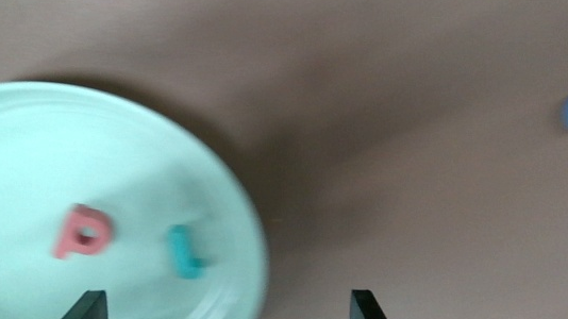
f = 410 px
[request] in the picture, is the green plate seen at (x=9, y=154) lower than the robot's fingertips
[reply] No.
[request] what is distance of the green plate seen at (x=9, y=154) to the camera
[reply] 203 millimeters.
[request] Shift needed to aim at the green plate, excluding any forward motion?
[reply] 112 millimeters left; 53 millimeters up.
